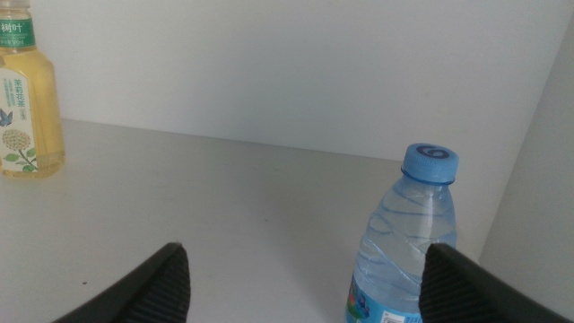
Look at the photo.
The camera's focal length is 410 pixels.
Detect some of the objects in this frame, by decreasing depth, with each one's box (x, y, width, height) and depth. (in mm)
yellow tea bottle: [0, 0, 65, 178]; 460 mm
clear plastic water bottle: [345, 144, 113, 179]; 244 mm

